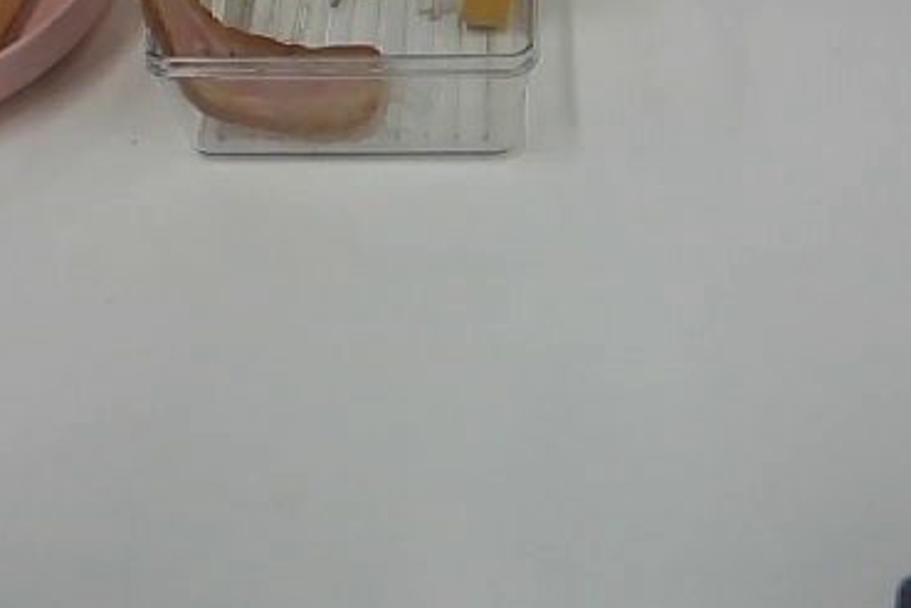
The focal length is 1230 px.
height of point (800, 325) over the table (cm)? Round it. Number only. 0
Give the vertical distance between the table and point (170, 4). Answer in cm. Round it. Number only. 5
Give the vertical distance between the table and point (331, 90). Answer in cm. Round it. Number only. 3
